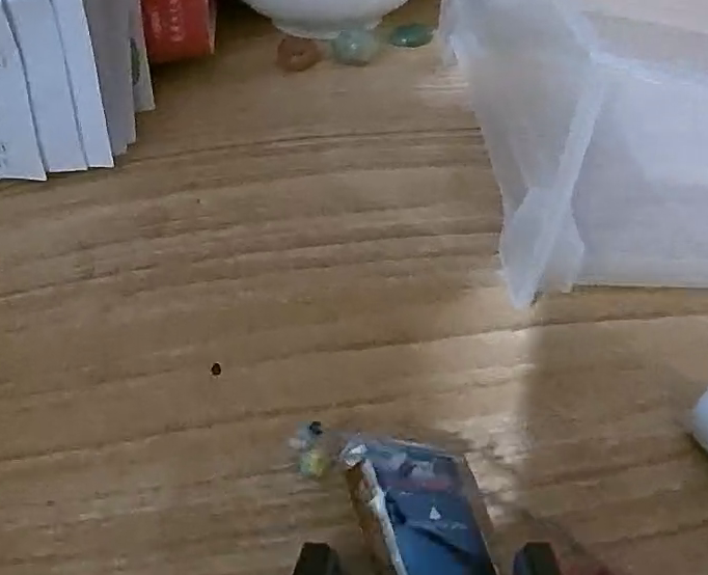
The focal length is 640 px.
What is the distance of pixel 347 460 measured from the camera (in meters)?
0.122

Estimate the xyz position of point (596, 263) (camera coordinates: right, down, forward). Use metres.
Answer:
(0.065, -0.008, 0.165)

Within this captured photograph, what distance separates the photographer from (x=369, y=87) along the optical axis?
0.249 m

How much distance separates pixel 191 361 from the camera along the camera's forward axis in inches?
6.29

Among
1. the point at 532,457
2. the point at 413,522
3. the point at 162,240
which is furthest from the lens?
the point at 162,240

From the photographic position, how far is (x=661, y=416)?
0.149 meters

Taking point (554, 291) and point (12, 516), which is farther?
point (554, 291)

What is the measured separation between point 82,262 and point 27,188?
5.3cm

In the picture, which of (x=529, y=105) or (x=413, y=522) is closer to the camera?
(x=413, y=522)

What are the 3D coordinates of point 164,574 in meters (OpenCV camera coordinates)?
(-0.042, 0.059, 0.122)

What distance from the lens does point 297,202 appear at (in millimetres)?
200

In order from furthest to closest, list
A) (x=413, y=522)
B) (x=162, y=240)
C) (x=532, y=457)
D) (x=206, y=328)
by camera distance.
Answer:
(x=162, y=240)
(x=206, y=328)
(x=532, y=457)
(x=413, y=522)

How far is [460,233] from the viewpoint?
19.2 cm

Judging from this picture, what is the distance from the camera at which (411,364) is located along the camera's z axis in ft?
0.522

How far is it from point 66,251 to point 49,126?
0.045 m

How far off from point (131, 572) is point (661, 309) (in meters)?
0.159

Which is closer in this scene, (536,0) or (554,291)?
(536,0)

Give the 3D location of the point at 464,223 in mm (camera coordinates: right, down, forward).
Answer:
(34, -20, 195)

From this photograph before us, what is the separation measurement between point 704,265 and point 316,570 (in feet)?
0.462

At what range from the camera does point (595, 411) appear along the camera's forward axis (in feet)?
0.491

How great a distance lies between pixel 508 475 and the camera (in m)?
0.138

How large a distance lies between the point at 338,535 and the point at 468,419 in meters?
0.042

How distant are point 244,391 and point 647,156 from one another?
11.1 centimetres
